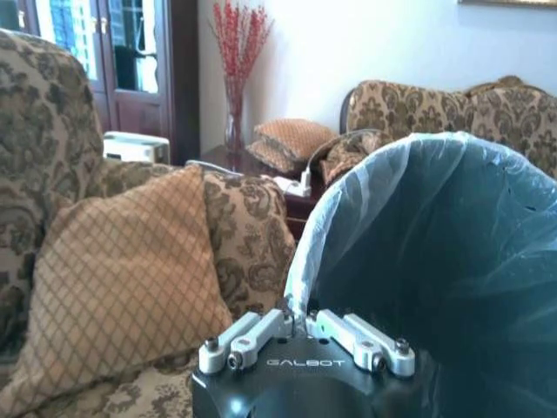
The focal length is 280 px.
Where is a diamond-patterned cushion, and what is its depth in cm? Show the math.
Location: (126, 296)
Endpoints: (68, 207), (129, 369)
Size in pixels = sqrt((129 - 68)**2 + (369 - 207)**2) = 173 px
Real size ~ 37.9 cm
Distance = focal length * real size / size in pixels = 280 * 37.9 / 173 = 61.3 cm
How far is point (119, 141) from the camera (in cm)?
161.4
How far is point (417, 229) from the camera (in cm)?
25.2
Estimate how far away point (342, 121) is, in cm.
197.6
